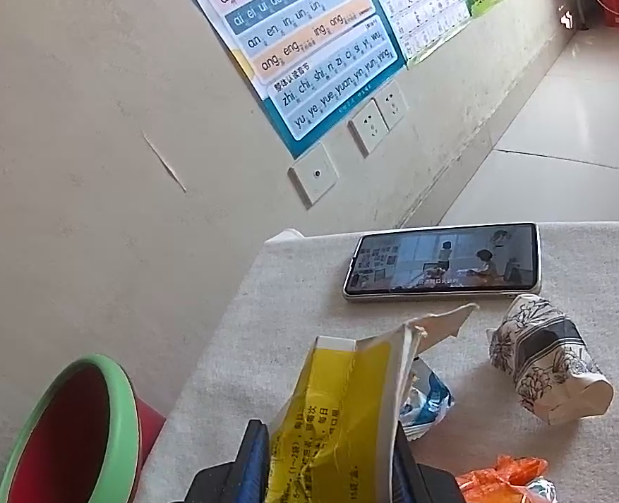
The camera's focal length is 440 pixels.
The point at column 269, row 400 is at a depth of 12.6 in.
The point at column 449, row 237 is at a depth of 13.7 in.
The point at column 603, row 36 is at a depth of 60.4 in.
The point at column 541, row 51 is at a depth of 55.1 in.
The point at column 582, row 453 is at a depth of 7.3 in.
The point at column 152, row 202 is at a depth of 23.8 in.
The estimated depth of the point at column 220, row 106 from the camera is 25.5 in.
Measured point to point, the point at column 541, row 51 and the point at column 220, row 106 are 55.1 in apart.
